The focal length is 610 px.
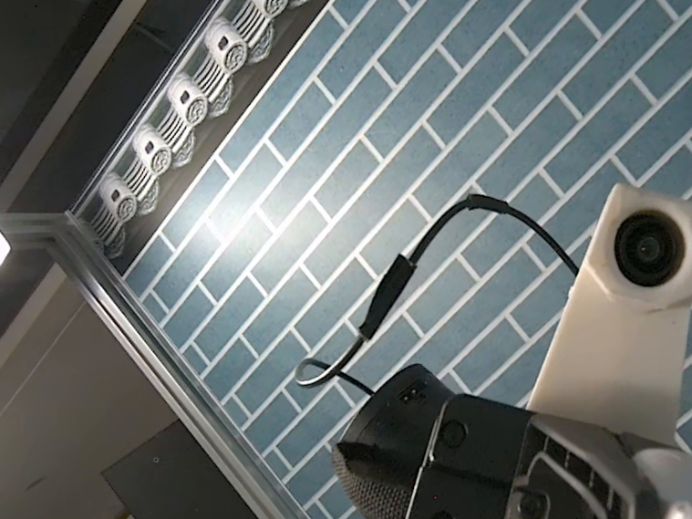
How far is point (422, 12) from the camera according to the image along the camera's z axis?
67.1 cm

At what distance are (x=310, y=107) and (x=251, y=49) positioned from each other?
93mm

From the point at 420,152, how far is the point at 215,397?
1.303 ft

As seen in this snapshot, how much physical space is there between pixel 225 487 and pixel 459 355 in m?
0.408

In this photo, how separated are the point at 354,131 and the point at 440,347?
24.3cm

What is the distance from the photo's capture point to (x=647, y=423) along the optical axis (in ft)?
0.566

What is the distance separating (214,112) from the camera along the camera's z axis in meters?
0.808

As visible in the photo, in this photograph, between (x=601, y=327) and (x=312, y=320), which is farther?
(x=312, y=320)

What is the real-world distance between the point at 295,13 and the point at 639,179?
416 mm

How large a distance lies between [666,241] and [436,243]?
51.2 cm

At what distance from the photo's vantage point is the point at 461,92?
65.6 centimetres

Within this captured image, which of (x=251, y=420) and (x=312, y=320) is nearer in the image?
(x=312, y=320)

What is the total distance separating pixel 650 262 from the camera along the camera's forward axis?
17.0 cm

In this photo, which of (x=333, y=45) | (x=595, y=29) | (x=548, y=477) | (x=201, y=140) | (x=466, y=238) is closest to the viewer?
(x=548, y=477)

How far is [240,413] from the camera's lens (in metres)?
0.832

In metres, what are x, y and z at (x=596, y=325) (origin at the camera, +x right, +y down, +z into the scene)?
(0.077, 0.019, 0.177)

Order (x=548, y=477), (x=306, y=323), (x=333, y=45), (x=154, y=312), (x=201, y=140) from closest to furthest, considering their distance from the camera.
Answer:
(x=548, y=477) < (x=333, y=45) < (x=306, y=323) < (x=201, y=140) < (x=154, y=312)

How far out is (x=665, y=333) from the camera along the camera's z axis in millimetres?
170

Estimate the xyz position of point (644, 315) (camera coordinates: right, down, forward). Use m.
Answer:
(0.090, 0.016, 0.171)

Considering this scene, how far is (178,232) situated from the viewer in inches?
33.53

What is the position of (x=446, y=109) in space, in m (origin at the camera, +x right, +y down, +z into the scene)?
(0.111, -0.148, 0.666)

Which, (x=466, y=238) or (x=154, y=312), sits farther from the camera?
(x=154, y=312)

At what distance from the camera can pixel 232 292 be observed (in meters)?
0.821
